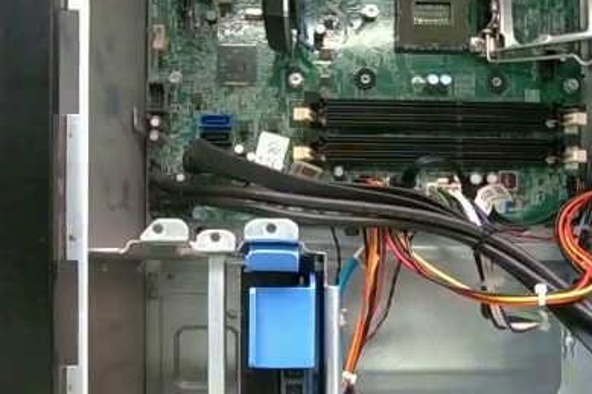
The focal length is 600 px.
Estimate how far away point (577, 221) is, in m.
0.328
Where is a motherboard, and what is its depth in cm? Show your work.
Location: (315, 20)
Endpoints: (149, 53), (554, 58)
Span in the image = sqrt((554 - 149)^2 + (58 - 53)^2) = 405 px
Real span: about 22.2 cm
Distance from the camera = focal length * real span / span in the image = 600 * 22.2 / 405 = 32.9 cm
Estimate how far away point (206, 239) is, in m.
0.193
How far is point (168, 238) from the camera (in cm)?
18.9
